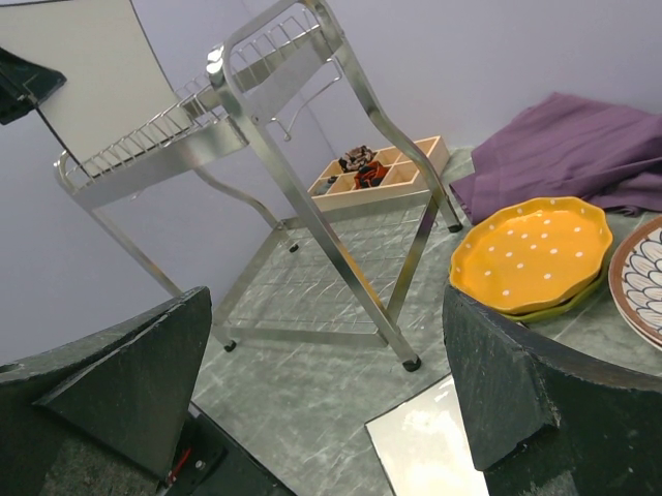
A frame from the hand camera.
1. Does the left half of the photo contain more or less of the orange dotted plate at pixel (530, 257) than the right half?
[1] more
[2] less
2
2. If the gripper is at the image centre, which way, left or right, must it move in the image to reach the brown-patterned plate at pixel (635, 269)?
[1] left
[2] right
2
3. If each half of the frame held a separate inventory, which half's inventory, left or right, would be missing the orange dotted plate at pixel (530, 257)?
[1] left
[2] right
1
